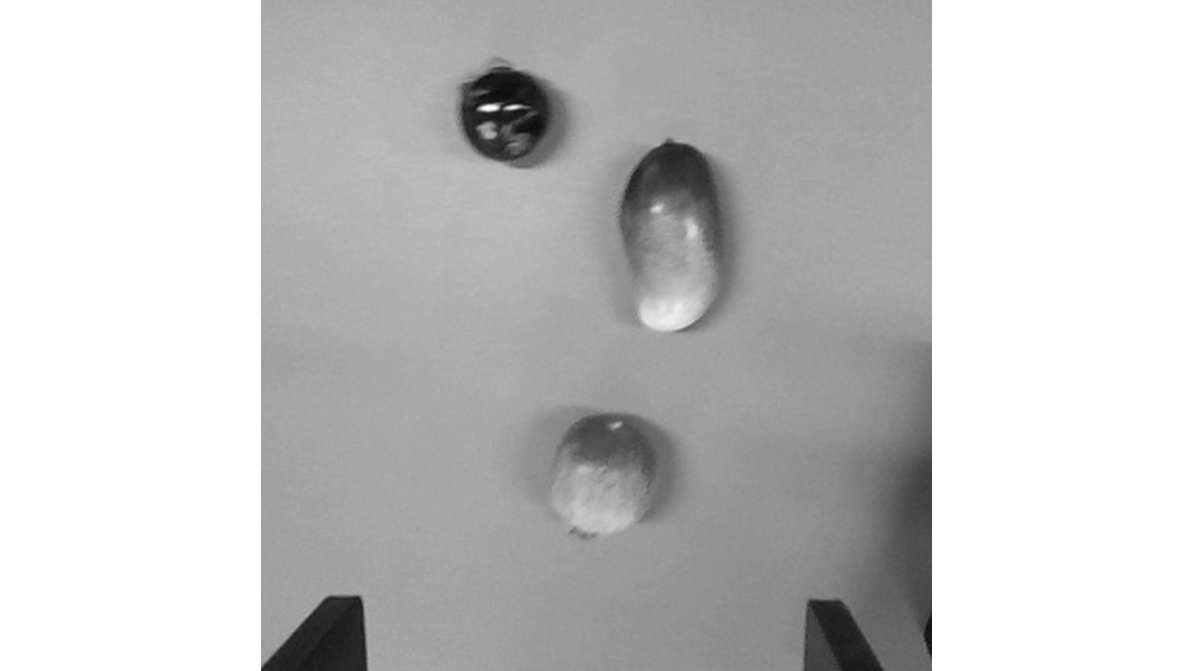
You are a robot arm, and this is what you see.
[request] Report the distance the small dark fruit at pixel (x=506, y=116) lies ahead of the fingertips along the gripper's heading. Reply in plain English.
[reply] Estimated 13.3 inches.
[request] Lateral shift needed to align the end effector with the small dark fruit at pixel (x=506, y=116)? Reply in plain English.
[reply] 2.8 inches to the left to line up with the small dark fruit at pixel (x=506, y=116).
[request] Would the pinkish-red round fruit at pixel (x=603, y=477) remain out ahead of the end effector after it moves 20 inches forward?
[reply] No.
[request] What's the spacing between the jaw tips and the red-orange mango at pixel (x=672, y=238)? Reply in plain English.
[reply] 13.4 inches in a straight line.
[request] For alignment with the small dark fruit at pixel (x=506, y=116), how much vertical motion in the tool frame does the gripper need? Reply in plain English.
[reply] Around 7.4 inches up, I think.
